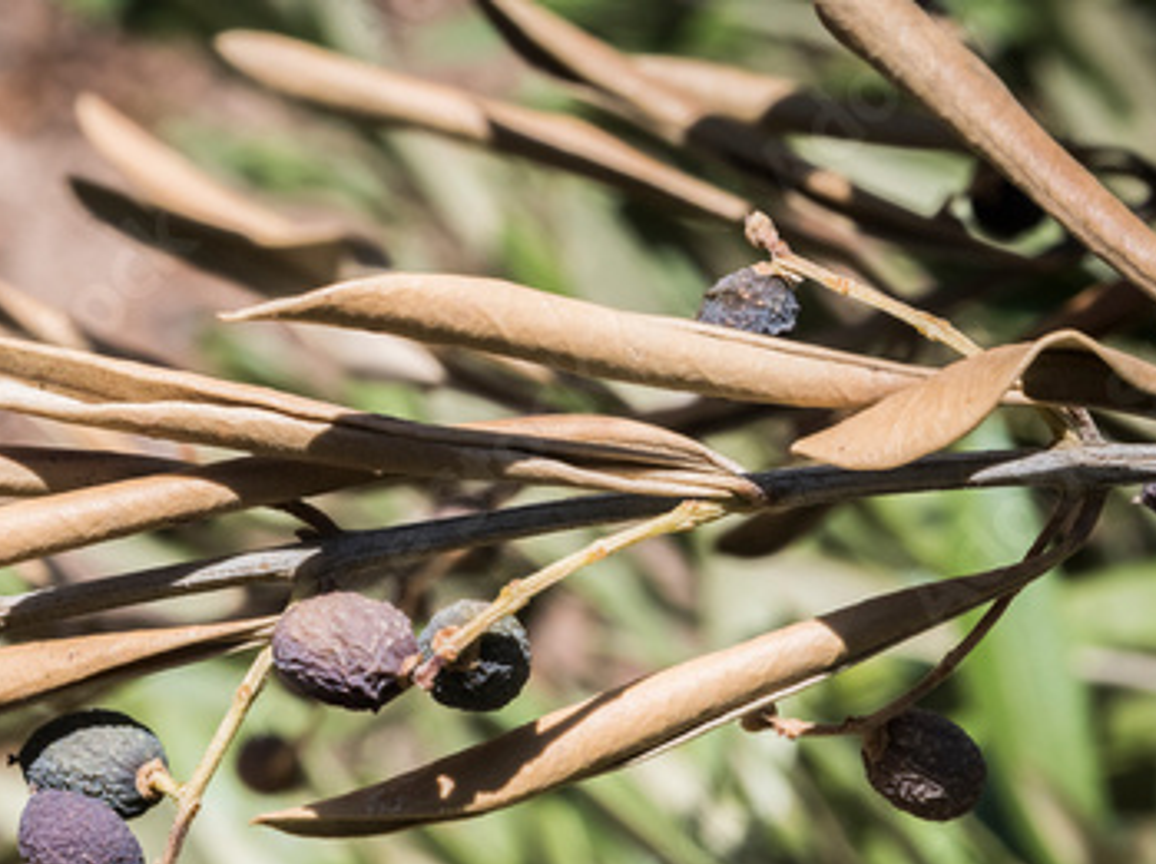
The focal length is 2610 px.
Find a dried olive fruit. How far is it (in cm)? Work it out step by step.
Pixel: (94, 759)
Opposite edges: (21, 749), (167, 763)
Size in pixels = √((167 − 21)² + (763 − 749)²) = 147 px
Actual size ≈ 1.1 cm
Distance from the camera = focal length × actual size ÷ size in pixels = 2610 × 1.1 ÷ 147 = 19.5 cm
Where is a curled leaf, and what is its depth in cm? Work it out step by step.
Pixel: (644, 713)
Opposite edges: (273, 825), (1041, 567)
Size in pixels = √((1041 − 273)² + (825 − 567)²) = 810 px
Actual size ≈ 6.0 cm
Distance from the camera = focal length × actual size ÷ size in pixels = 2610 × 6.0 ÷ 810 = 19.3 cm
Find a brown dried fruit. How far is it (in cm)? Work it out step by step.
Pixel: (346, 650)
Opposite edges: (273, 637), (412, 663)
Size in pixels = √((412 − 273)² + (663 − 637)²) = 141 px
Actual size ≈ 1.0 cm
Distance from the camera = focal length × actual size ÷ size in pixels = 2610 × 1.0 ÷ 141 = 18.5 cm
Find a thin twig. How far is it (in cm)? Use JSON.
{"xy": [197, 796], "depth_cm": 18.9}
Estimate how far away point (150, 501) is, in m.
0.190
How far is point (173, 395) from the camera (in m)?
0.189
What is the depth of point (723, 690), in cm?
19.2
